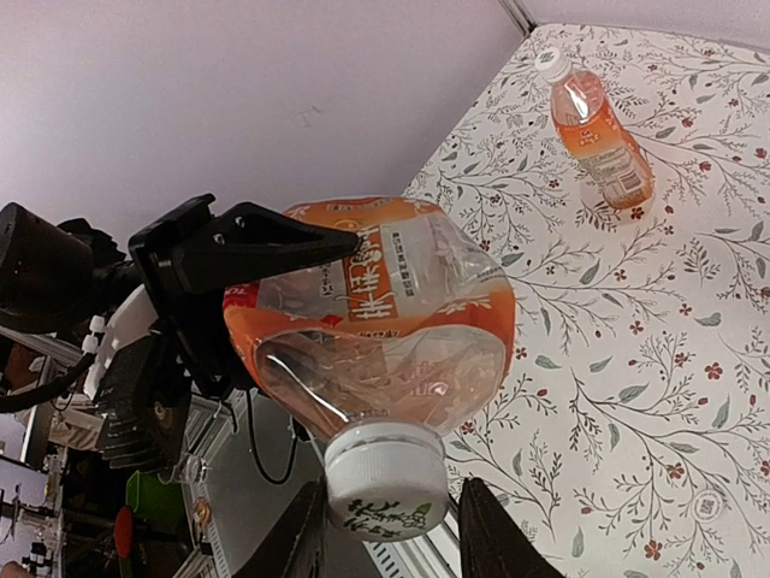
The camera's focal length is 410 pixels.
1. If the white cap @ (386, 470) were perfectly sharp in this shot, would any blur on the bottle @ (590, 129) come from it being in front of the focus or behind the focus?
behind the focus
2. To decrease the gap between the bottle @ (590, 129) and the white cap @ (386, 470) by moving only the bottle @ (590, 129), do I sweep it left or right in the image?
left
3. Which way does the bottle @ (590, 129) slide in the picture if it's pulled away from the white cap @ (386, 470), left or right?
right
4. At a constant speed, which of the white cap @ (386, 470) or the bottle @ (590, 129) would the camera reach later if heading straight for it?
the bottle
